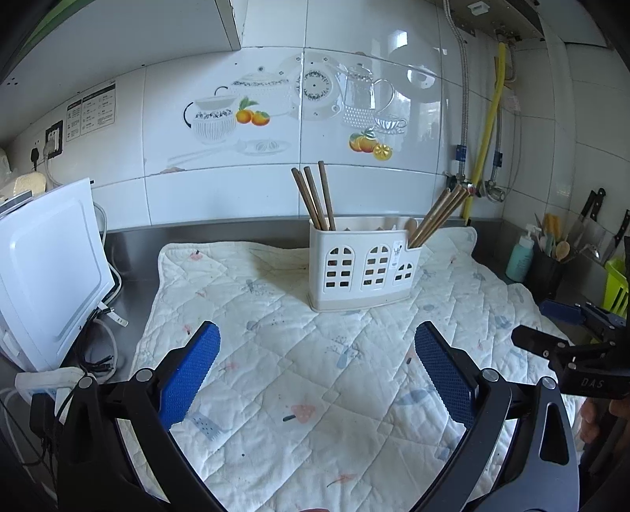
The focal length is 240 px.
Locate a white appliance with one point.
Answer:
[47,272]

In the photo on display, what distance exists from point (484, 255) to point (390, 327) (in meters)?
0.507

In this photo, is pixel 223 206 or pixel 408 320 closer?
pixel 408 320

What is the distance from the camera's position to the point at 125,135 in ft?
1.113

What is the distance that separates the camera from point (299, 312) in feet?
1.287

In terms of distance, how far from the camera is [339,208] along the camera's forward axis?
0.517 meters

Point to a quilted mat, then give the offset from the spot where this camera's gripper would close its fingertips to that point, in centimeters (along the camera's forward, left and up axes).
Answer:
(315,374), offset (15.0, 0.2, -11.7)

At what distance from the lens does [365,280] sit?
38.8 centimetres

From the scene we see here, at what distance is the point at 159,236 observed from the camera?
1.445 feet

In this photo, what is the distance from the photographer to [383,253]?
371 millimetres

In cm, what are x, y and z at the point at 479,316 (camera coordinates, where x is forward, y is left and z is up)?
(37.8, -30.9, -11.7)

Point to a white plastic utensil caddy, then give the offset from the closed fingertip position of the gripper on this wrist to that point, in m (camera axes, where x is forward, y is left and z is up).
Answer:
(364, 266), offset (0.244, -0.074, 0.017)

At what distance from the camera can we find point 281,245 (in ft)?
1.622

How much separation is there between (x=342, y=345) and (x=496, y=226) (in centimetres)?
63.3

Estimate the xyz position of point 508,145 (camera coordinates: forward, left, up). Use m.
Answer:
(0.522, -0.592, 0.339)

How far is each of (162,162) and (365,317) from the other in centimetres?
48.7

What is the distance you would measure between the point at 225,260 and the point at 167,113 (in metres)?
0.331

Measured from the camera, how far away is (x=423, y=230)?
371mm

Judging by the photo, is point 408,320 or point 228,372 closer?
point 228,372

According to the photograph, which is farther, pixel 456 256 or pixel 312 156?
pixel 456 256
